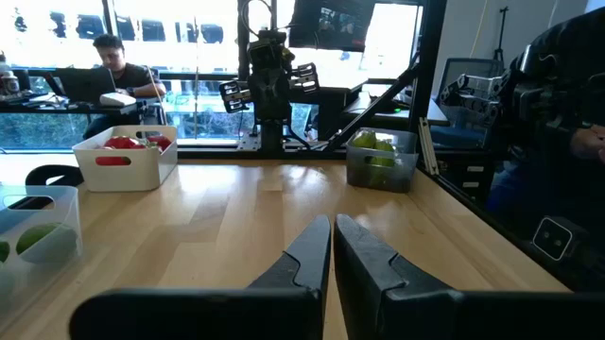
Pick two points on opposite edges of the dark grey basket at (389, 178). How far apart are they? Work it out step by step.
Physical size ≈ 13.0 cm
Opposite edges: (347, 156), (415, 163)
Size in the image = √((415 − 347)² + (163 − 156)²) = 68 px
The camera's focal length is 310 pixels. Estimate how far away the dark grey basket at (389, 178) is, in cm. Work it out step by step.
Distance from the camera = focal length × physical size / size in the image = 310 × 13.0 / 68 = 59.3 cm
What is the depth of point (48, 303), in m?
0.306
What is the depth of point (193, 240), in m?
0.425
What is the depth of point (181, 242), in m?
0.419
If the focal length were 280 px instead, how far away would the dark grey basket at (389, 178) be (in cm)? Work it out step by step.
Distance from the camera = focal length × physical size / size in the image = 280 × 13.0 / 68 = 53.5 cm
